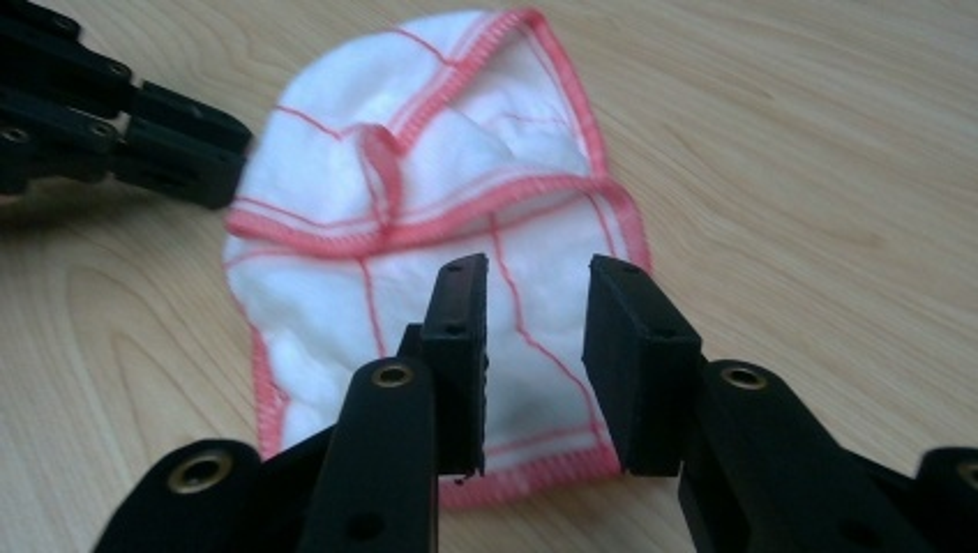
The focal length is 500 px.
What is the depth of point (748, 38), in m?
0.281
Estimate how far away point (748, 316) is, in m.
0.173
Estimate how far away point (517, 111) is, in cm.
18.6
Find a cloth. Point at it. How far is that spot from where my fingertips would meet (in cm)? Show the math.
Where the fingertips would meet: pixel (527, 305), depth ~ 11.2 cm
Cloth: pixel (430, 162), depth ~ 16.6 cm
Ahead = object depth - fingertip depth = 16.6 - 11.2 = 5.4 cm
Right of the fingertips ~ -2.8 cm
Down from the fingertips ~ -4.4 cm
Total distance = sqrt(ahead**2 + right**2 + down**2) = sqrt(5.4**2 + (-2.8)**2 + (-4.4)**2) = 7.5 cm
